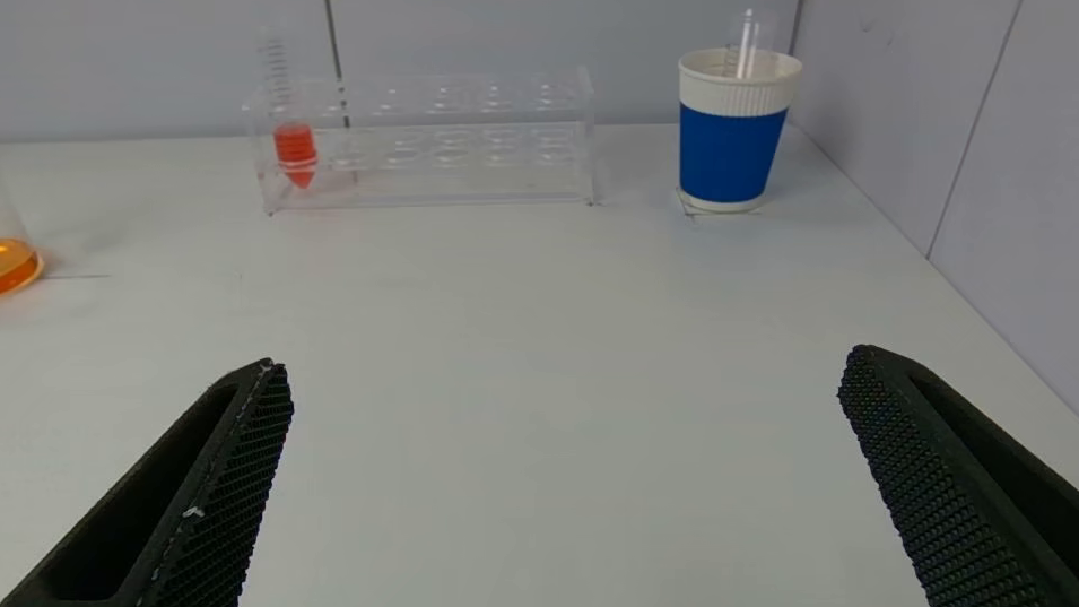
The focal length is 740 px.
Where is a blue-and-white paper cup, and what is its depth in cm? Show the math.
Position in the image: (732, 106)
Edges: (740, 78), (740, 210)
Size in the image = 210 − 78 = 132 px
True size ≈ 8.7 cm
Distance from the camera = focal length × true size ÷ size in the image = 740 × 8.7 ÷ 132 = 48.8 cm
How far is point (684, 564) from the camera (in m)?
0.27
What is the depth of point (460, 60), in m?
0.64
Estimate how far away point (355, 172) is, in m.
0.54
